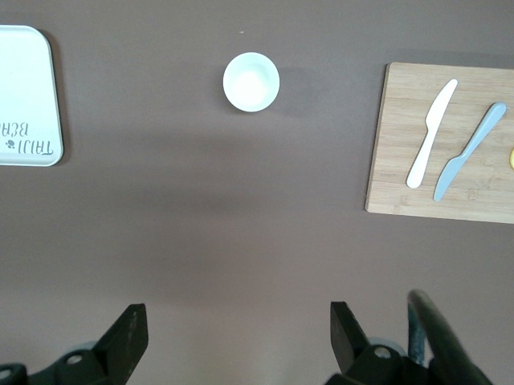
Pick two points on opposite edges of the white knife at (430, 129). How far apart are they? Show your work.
Physical size ≈ 16.9 cm
Edges: (410, 187), (448, 82)
Size in the image = √((448 - 410)² + (187 - 82)²) = 112 px
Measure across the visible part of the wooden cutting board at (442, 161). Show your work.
Physical size ≈ 23.9 cm
Edges: (439, 217), (449, 66)
Size in the image = √((449 - 439)² + (217 - 66)²) = 151 px
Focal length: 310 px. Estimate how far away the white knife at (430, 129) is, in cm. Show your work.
Depth = focal length · physical size / size in the image = 310 · 16.9 / 112 = 46.8 cm
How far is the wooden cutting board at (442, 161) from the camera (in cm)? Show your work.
Depth = focal length · physical size / size in the image = 310 · 23.9 / 151 = 49.1 cm
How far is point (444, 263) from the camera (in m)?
0.551
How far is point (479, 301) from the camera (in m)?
0.565
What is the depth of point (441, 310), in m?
0.573
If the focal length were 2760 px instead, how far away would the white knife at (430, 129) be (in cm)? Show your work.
Depth = focal length · physical size / size in the image = 2760 · 16.9 / 112 = 416.5 cm
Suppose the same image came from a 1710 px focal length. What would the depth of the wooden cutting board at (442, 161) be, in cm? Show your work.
Depth = focal length · physical size / size in the image = 1710 · 23.9 / 151 = 270.7 cm
